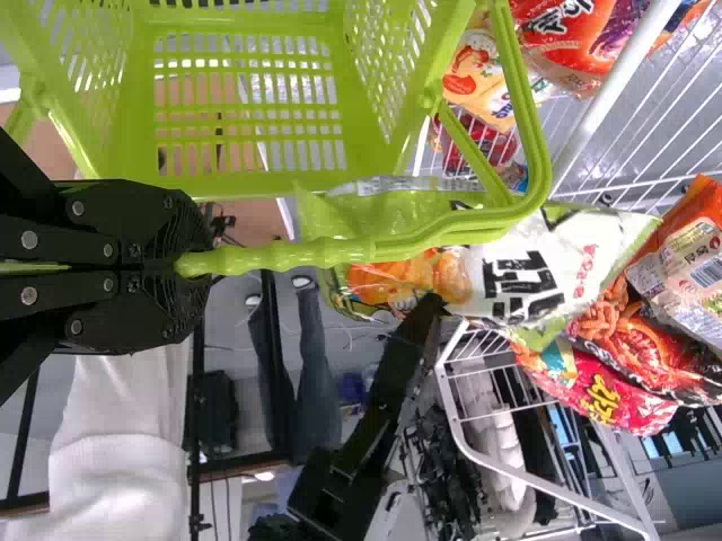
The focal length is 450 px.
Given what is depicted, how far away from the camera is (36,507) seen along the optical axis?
1569 millimetres

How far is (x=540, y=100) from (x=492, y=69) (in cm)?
10.0

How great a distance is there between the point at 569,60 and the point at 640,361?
0.342 m

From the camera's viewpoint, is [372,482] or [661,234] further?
[661,234]

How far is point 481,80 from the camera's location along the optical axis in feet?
1.658

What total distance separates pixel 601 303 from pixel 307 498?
399 mm

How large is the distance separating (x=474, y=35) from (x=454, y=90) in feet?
0.233

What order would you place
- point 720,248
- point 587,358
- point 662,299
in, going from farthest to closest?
point 587,358
point 662,299
point 720,248

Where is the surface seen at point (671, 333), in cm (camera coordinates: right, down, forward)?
(34.0, 7.3, 47.9)

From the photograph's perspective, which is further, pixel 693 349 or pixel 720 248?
pixel 693 349

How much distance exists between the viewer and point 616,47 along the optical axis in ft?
1.415

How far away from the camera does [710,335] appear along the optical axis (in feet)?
1.403

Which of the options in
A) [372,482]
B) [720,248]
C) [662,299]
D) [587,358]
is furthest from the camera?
[587,358]

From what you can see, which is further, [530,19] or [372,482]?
[530,19]

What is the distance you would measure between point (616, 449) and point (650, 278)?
0.396 meters

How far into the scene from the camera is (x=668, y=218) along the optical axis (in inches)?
16.14

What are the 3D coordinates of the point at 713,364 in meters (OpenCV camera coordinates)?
(0.368, 0.103, 0.457)

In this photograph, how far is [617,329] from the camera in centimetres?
50.4

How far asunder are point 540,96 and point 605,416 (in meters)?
0.452

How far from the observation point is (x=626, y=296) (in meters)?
0.494

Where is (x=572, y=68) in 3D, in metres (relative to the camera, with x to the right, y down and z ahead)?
(0.221, -0.207, 0.458)

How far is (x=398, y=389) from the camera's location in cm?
30.1

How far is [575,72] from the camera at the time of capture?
46.3cm
